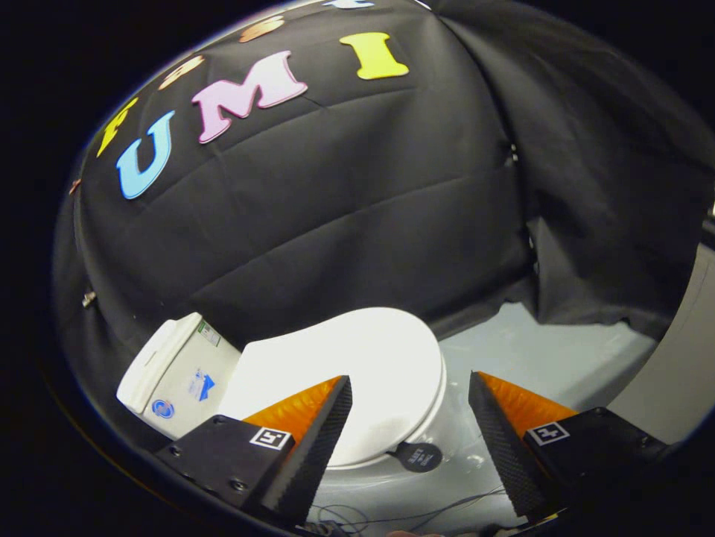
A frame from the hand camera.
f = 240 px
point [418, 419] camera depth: 211 mm.
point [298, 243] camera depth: 728 mm.
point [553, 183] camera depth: 540 mm.
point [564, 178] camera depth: 498 mm.
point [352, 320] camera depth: 458 mm.
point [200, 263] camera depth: 721 mm.
